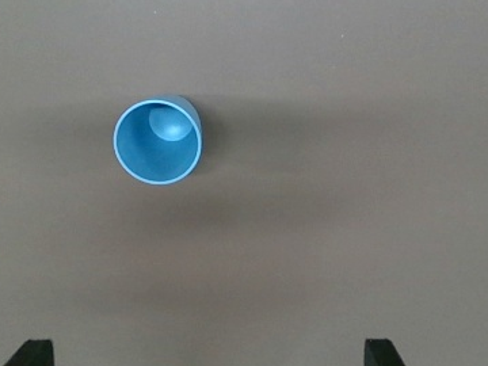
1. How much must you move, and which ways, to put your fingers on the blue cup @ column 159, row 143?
Left by 81mm / up by 37mm / forward by 403mm.
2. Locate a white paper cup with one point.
No white paper cup visible.
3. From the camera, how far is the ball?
Can't see any ball.
